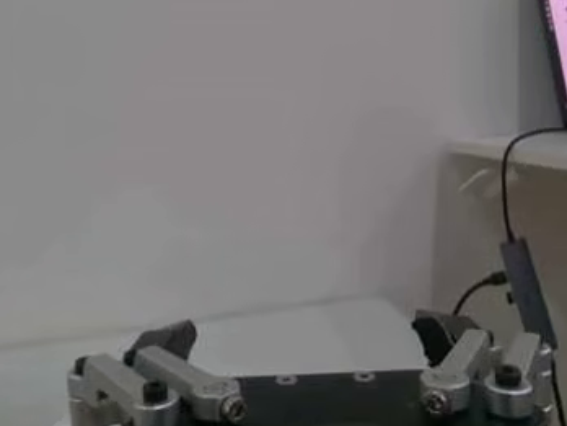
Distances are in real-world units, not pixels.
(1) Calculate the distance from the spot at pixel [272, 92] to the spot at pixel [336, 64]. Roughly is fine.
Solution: about 97 millimetres
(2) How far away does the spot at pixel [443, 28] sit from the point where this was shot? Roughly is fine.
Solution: about 756 millimetres
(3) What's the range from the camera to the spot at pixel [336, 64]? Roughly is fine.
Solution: about 739 millimetres
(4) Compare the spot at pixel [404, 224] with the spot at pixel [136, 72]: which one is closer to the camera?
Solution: the spot at pixel [136, 72]
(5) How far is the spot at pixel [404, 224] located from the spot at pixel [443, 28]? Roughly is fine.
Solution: about 286 millimetres
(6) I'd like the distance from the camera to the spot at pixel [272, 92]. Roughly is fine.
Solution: about 731 millimetres
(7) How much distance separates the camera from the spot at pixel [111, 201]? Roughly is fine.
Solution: about 722 millimetres
